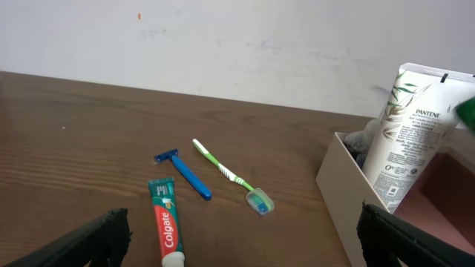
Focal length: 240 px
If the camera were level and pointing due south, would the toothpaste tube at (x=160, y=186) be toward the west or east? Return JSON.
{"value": "east"}
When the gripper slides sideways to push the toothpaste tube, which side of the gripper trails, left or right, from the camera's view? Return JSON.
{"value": "right"}
